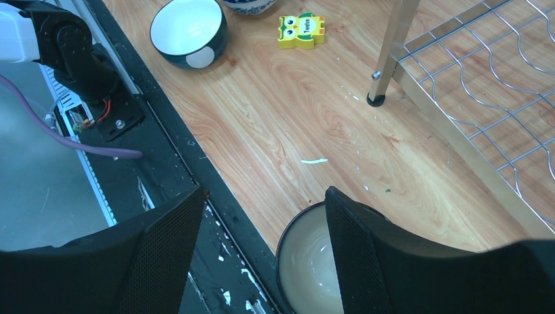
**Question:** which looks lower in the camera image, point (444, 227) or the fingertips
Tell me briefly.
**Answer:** Point (444, 227) is lower in the camera image.

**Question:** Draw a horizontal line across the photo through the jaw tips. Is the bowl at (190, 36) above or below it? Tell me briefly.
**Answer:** In the photo, the bowl at (190, 36) is above the jaw tips.

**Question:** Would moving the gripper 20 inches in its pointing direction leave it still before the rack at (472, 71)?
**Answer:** no

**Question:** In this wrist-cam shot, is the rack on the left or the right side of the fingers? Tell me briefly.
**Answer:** Right, judging by the image.

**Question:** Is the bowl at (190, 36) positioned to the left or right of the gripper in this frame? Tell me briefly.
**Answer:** That's left.

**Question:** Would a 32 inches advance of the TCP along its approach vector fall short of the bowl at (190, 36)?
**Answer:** no

